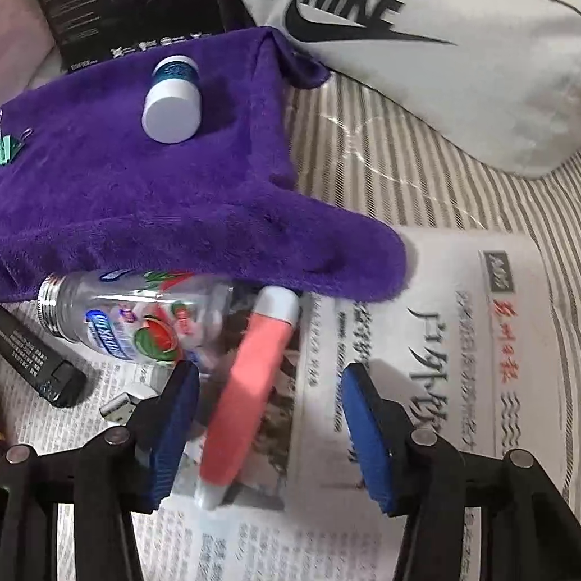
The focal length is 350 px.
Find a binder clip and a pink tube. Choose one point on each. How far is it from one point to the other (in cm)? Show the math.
Binder clip: at (3, 147), depth ~ 23.1 cm
Pink tube: at (247, 388), depth ~ 11.6 cm
Difference across the image ~ 28.8 cm
Depth difference = 23.1 - 11.6 = 11.5 cm
Distance = sqrt(difference across the image**2 + depth difference**2) = sqrt(28.8**2 + 11.5**2) = 31.0 cm
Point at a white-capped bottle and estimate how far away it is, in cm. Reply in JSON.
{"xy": [172, 96], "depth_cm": 17.6}
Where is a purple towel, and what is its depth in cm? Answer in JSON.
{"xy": [127, 203], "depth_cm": 18.2}
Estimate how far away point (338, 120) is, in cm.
20.8
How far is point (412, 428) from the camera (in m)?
0.079
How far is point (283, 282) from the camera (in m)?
0.141
